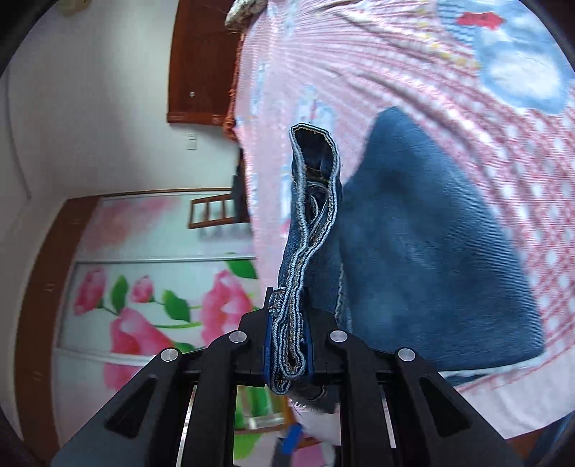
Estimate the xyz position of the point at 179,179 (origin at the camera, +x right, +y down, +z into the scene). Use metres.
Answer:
(-1.116, -0.630, 2.040)

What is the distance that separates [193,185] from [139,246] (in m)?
0.878

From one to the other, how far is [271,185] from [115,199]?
2.281m

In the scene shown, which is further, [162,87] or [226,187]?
[226,187]

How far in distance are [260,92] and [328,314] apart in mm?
871

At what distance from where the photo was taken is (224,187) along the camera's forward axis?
226.2 centimetres

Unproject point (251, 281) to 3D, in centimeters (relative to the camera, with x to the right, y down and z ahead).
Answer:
(-27.7, 31.3, 164.8)

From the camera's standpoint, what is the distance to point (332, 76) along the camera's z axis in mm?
245

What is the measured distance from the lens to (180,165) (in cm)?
191.9

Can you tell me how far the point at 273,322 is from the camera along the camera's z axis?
0.291ft

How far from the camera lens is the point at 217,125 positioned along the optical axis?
5.220 ft

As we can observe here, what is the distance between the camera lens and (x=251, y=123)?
887 millimetres

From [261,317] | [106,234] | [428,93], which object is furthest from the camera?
[106,234]

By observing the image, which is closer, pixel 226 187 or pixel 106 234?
pixel 106 234

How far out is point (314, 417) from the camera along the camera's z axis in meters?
0.339

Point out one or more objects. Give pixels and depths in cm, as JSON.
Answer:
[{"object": "bed", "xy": [413, 72], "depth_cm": 12.1}]

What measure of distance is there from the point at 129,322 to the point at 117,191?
153.7 centimetres

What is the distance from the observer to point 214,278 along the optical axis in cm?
159.2
